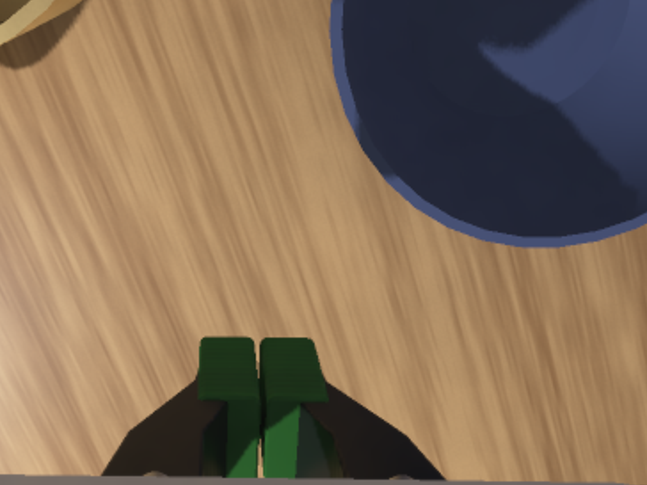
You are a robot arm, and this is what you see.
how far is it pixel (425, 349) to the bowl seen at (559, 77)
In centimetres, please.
9.6 centimetres
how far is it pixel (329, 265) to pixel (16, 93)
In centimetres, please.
11.1 centimetres
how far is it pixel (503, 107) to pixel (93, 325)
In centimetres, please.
14.5 centimetres
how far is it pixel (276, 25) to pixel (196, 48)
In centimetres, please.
2.4 centimetres
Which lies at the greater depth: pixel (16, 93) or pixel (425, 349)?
pixel (425, 349)
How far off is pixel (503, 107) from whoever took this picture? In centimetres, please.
25.6 centimetres
